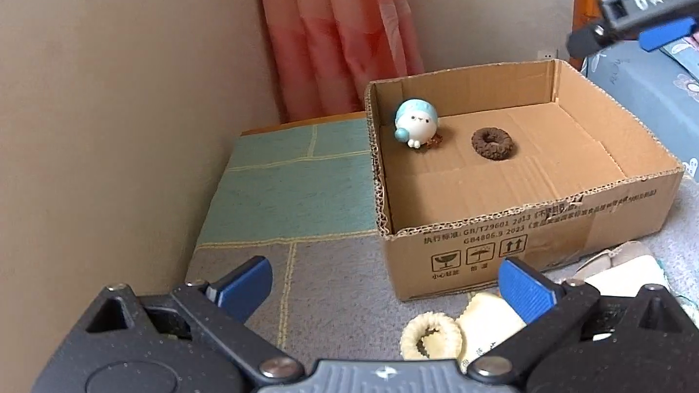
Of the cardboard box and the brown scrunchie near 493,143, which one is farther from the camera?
The brown scrunchie is more distant.

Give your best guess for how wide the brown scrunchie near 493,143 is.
It's about 4.7 centimeters across.

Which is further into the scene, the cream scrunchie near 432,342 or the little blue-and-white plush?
It's the little blue-and-white plush.

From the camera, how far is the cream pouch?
Its depth is about 22.0 centimeters.

